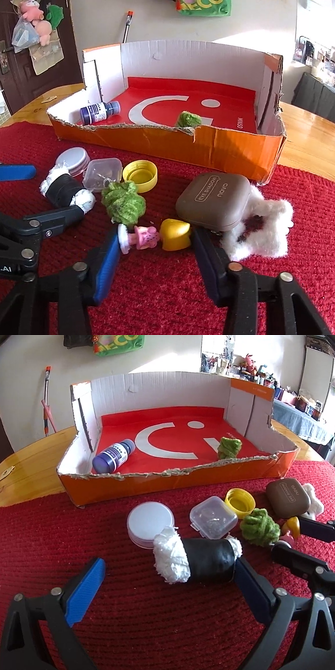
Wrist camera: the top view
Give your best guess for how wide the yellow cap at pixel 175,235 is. Around 20mm across.
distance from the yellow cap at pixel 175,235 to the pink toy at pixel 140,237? It's about 22mm.
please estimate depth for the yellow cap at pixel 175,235 Looks like 110mm.
